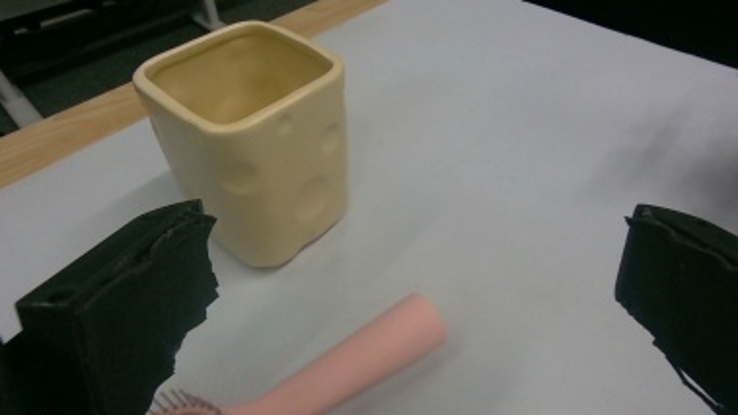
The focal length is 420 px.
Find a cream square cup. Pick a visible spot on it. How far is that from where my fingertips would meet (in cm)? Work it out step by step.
Where the fingertips would meet: pixel (409, 231), depth ≈ 11.4 cm
Cream square cup: pixel (240, 90), depth ≈ 25.7 cm
Ahead = object depth - fingertip depth = 25.7 - 11.4 = 14.3 cm
Right of the fingertips ≈ -9.1 cm
Down from the fingertips ≈ -7.6 cm
Total distance = √(ahead² + right² + down²) = √(14.3² + (-9.1)² + (-7.6)²) = 18.6 cm
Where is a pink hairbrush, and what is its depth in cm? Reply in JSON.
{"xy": [404, 334], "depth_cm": 20.5}
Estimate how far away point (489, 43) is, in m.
0.448
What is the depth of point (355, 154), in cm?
33.2
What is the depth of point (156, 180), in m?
0.310
